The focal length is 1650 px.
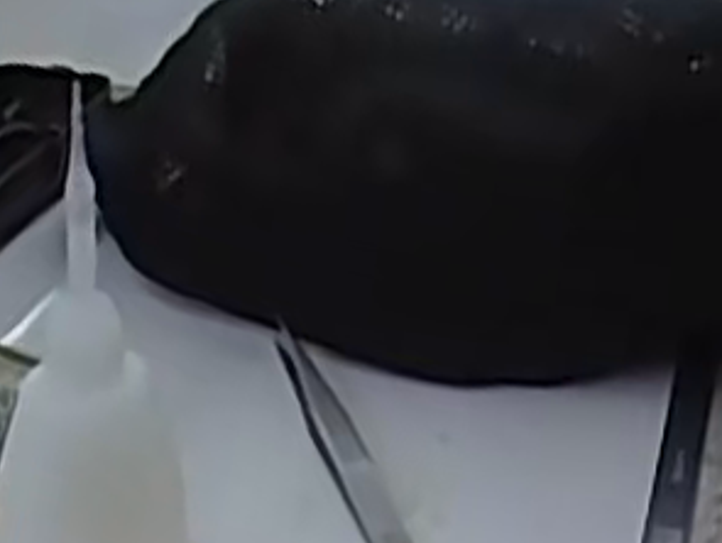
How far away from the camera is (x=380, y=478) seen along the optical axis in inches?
16.71

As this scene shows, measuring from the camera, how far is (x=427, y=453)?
439 mm

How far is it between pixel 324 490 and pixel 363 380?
0.162 feet

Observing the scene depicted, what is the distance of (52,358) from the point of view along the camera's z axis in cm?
34.4

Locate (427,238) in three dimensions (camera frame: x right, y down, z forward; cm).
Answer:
(1.9, -1.0, 47.9)

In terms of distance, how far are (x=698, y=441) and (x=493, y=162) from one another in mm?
94

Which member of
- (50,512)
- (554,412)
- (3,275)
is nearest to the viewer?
(50,512)

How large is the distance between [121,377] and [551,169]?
152 millimetres

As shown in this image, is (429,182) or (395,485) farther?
(429,182)

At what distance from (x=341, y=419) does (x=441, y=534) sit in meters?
0.051

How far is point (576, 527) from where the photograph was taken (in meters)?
0.411

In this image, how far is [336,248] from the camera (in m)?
0.488

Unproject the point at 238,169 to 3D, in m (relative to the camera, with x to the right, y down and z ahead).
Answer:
(-0.036, -0.030, 0.481)

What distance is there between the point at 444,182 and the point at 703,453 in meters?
0.103

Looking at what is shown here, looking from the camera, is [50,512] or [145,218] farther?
[145,218]

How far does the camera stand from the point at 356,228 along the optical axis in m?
0.484

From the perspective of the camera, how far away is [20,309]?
527mm

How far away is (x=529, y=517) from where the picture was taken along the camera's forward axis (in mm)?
414

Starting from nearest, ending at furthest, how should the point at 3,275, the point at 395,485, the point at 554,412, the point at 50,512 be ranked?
the point at 50,512, the point at 395,485, the point at 554,412, the point at 3,275

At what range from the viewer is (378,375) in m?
0.472

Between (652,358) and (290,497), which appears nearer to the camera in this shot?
(290,497)

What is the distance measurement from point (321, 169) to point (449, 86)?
0.044 metres

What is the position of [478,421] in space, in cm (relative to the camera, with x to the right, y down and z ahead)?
(3.2, 4.2, 45.8)
